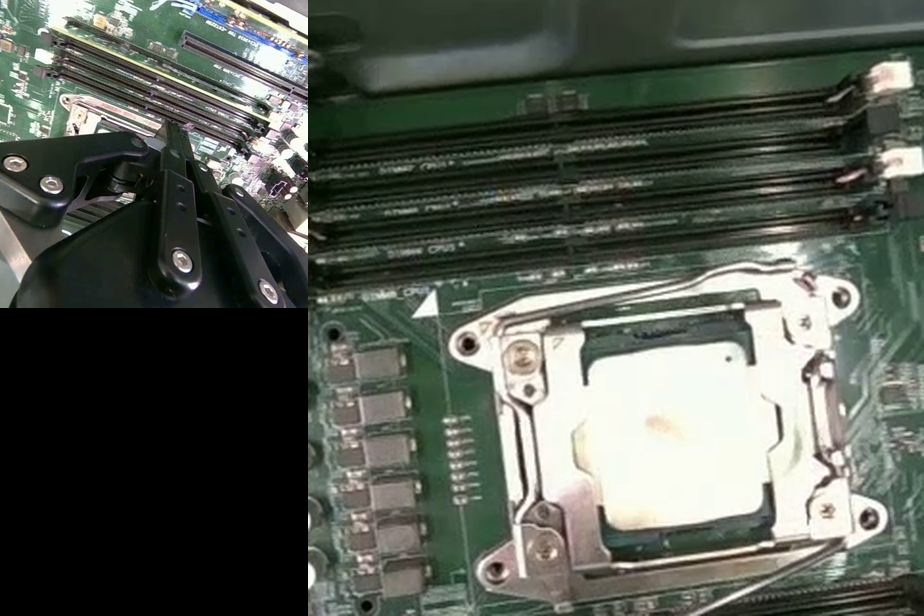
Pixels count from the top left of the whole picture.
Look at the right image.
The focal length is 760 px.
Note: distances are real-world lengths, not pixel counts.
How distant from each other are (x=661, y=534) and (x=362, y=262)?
0.098m

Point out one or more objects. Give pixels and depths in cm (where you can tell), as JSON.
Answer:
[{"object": "cpu cover", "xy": [558, 448], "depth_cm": 17.9}, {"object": "thin wire locking lever", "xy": [735, 589]}]

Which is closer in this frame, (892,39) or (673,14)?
(673,14)

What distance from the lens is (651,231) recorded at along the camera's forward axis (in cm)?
19.0

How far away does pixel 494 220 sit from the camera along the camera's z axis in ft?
0.607

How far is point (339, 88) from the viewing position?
0.599 feet

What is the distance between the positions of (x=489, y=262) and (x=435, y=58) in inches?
1.96

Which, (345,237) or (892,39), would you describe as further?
(892,39)

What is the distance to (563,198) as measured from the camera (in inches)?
7.35

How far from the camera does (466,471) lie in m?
0.181

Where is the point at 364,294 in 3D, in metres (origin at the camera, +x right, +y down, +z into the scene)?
(-0.061, -0.003, 0.181)

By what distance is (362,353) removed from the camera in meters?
0.173

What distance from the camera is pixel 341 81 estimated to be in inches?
7.08

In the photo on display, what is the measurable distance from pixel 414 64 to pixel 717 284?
0.297 ft

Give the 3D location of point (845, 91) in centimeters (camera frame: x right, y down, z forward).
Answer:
(5.6, -5.3, 19.2)

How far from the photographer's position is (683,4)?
0.554 ft

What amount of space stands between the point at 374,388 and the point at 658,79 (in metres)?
0.103
